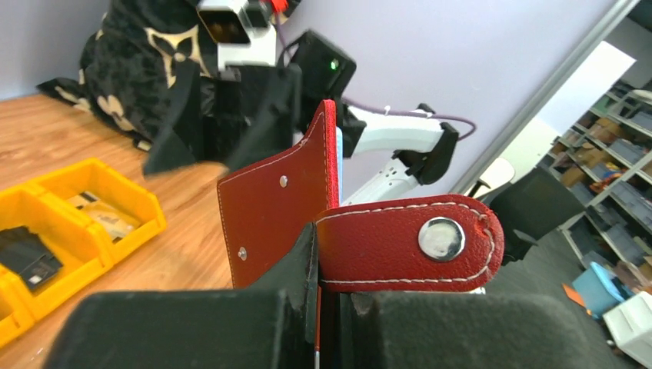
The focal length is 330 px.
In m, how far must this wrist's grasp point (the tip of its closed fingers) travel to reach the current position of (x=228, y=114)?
0.22

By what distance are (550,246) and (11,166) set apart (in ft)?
16.17

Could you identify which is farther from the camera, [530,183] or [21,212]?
[530,183]

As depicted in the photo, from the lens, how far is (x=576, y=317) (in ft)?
9.89

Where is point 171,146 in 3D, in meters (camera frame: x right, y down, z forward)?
(-0.141, -0.036, 0.290)

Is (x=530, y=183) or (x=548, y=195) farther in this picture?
(x=530, y=183)

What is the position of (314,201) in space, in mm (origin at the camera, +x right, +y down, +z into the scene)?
(-7, 6, 140)

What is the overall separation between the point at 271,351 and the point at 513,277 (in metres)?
3.53

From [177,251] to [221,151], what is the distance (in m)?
0.39

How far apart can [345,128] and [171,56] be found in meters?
0.46

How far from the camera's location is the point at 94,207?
1.992 ft

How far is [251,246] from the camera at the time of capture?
175 millimetres

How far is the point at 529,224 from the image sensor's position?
2.33 m

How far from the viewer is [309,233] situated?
0.396 feet

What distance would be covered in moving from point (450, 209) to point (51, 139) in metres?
0.88

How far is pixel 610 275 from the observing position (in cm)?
341.7

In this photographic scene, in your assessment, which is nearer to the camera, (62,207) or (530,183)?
(62,207)

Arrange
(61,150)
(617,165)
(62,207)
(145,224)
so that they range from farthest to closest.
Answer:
(617,165) > (61,150) > (145,224) > (62,207)

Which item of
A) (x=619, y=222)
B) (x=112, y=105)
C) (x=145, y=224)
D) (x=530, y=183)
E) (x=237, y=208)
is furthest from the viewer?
(x=619, y=222)

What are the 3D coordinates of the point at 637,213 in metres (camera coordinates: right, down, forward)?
(3.557, 0.296, 3.824)

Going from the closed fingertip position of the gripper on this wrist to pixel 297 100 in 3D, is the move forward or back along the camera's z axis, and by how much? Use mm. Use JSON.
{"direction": "forward", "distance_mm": 141}

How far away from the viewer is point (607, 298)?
3166 mm

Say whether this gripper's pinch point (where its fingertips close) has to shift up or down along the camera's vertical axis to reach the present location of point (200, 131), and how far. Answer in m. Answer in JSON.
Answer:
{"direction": "up", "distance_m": 0.074}

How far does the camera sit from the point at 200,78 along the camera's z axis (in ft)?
1.04

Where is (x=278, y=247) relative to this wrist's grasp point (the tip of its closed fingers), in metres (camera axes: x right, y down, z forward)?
(-0.025, 0.010, 0.011)

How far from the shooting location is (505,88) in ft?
2.46
